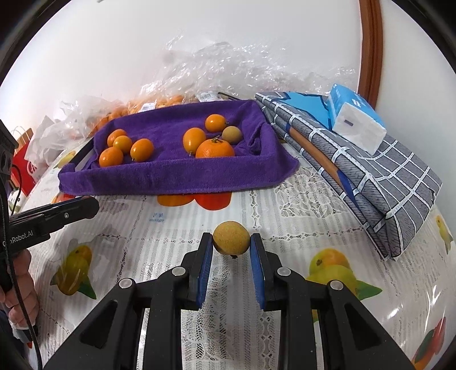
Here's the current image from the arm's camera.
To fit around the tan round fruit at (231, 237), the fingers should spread 26 mm.
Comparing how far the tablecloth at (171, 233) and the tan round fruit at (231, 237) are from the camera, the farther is the tablecloth.
